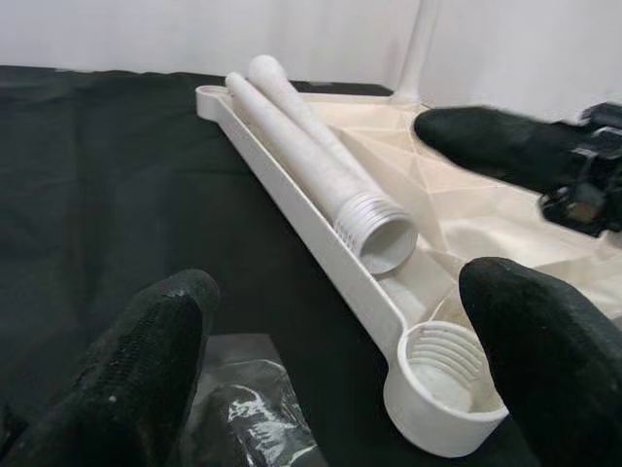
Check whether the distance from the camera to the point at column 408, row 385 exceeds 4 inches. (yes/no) yes
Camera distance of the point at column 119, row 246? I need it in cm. 27.5 centimetres
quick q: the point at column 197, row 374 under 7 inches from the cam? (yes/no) yes
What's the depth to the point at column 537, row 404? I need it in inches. 2.8 inches
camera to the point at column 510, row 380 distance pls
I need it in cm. 7.9 centimetres
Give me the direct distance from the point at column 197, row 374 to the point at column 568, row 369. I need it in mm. 70 millimetres
